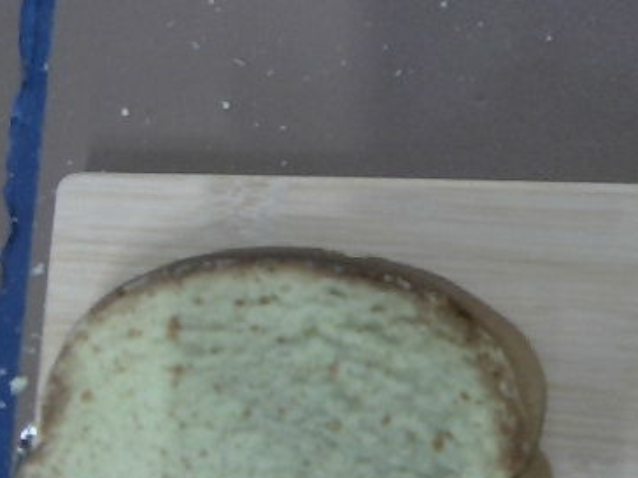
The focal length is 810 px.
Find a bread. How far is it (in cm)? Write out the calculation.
Location: (256, 396)
Edges: (44, 397), (544, 397)
Apparent size = 544 - 44 = 500 px
Actual size ≈ 10.2 cm
Depth = focal length · actual size / apparent size = 810 · 10.2 / 500 = 16.5 cm
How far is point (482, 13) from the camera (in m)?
0.198
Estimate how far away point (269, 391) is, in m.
0.156
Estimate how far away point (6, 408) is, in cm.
21.0
